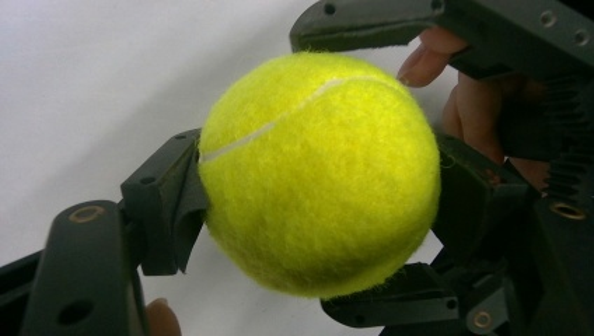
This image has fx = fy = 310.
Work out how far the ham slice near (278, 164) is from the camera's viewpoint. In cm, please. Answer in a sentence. I don't see any ham slice in this image.
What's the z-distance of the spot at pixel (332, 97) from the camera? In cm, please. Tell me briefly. Depth: 5.9 cm.
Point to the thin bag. I can't answer that: there isn't a thin bag in the photo.
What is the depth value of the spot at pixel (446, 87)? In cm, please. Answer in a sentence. Its depth is about 20.6 cm.
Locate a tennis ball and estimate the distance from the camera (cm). (318, 171), 5.6 cm
